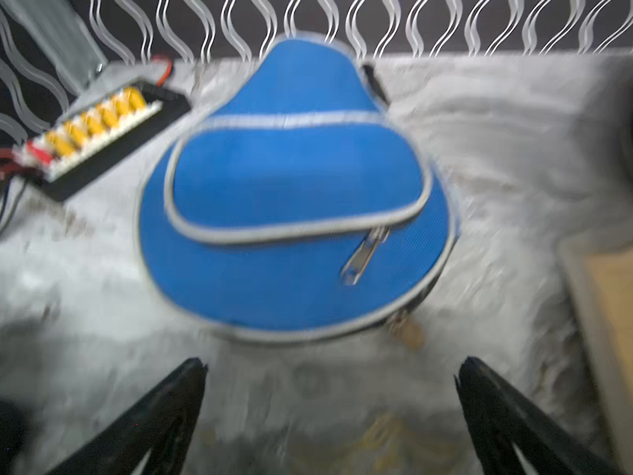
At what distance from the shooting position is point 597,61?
0.29 m

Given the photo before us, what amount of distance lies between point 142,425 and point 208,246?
0.08 metres

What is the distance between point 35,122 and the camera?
0.33 m

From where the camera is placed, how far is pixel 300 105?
0.20 meters

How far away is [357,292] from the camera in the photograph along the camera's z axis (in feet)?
0.42

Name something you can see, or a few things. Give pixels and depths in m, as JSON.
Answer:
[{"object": "blue cover", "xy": [290, 197], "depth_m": 0.140}, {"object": "yellow connector board", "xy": [95, 119], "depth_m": 0.240}]

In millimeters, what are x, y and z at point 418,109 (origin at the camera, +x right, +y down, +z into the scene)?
(104, -122, 258)

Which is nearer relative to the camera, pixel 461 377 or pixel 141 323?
pixel 461 377

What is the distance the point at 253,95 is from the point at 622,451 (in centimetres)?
27.9

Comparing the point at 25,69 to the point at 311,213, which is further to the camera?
the point at 25,69

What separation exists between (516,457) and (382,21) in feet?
1.41

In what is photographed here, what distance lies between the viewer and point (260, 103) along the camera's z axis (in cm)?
19.7

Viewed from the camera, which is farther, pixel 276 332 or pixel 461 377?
pixel 276 332

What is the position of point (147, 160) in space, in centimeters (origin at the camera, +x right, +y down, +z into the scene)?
(-14.4, -6.3, 23.7)

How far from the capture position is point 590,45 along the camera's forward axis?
1.150 feet

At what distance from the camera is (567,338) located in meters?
0.14

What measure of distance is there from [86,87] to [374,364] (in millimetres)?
480

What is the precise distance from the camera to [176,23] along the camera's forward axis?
356 mm
